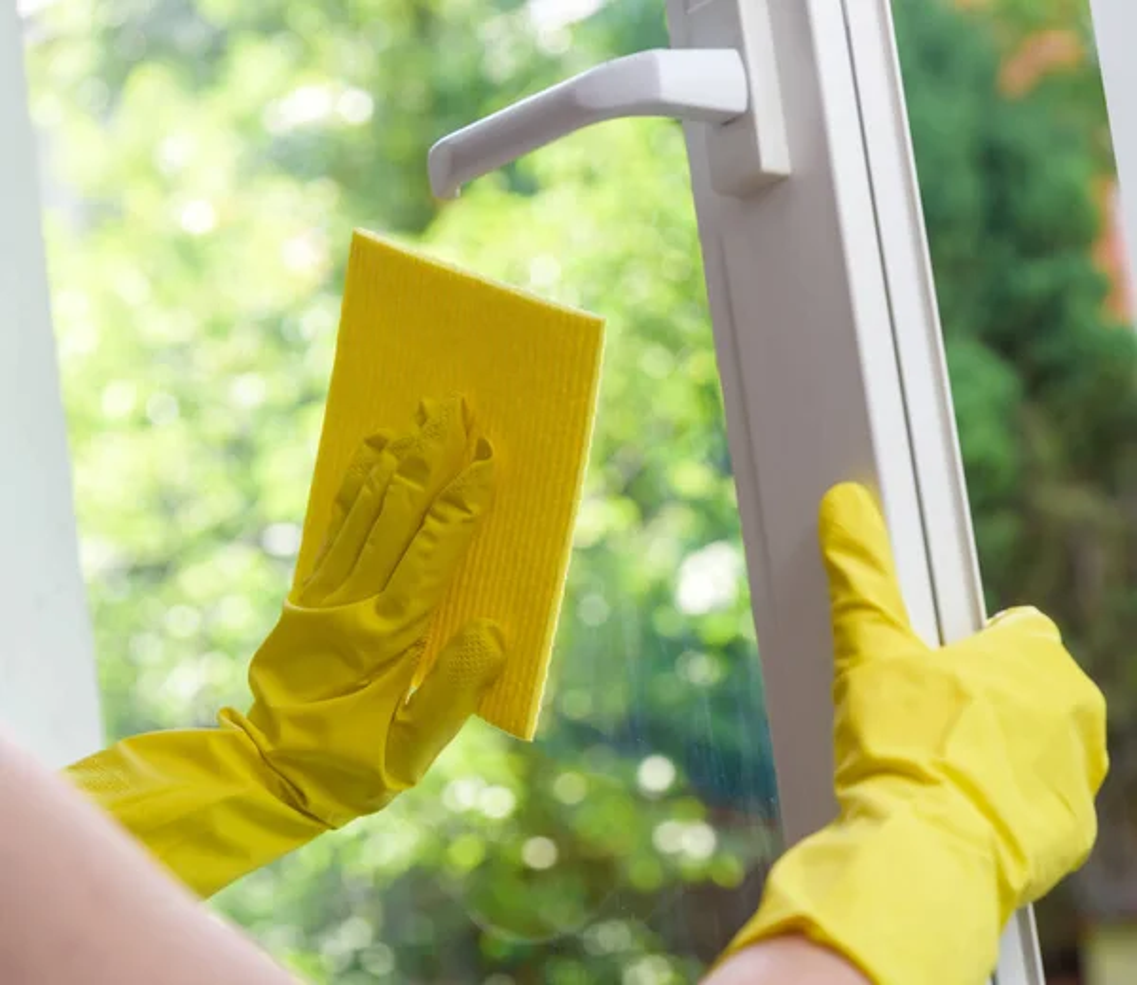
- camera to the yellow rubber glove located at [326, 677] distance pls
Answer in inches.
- About 40.2 inches.
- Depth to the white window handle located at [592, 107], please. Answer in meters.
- The depth is 0.889 meters.
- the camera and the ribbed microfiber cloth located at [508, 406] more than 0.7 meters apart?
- yes
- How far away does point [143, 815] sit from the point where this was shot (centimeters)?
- Roughly 102.6 centimeters.
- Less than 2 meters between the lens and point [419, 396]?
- yes
